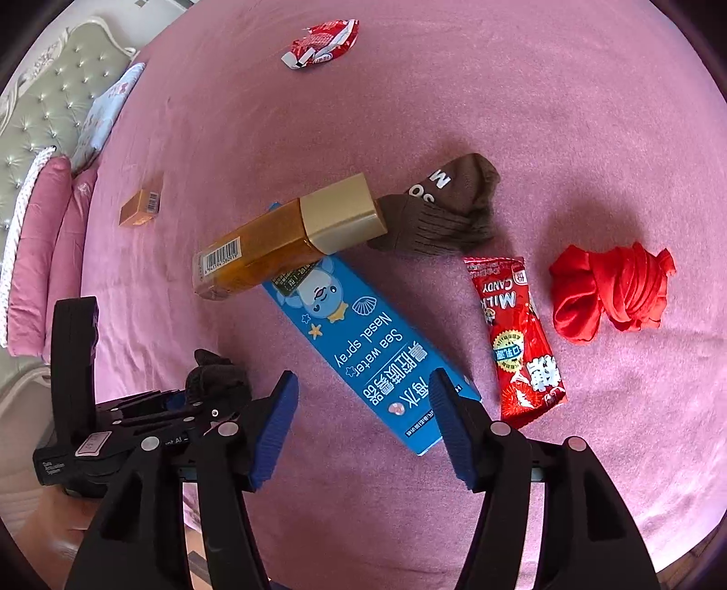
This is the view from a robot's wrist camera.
sensor-to-milk candy wrapper @ (518, 336) distance: 0.134 meters
Euclidean distance the milk candy wrapper @ (518, 336) to the blue nasal spray box @ (363, 344): 0.085 meters
deeper of the amber bottle @ (291, 240) and the point at (396, 108): The point at (396, 108)
farther from lens, the blue nasal spray box @ (363, 344) or the point at (436, 446): The point at (436, 446)
est. distance the amber bottle @ (291, 240) to the point at (426, 245): 0.079 meters
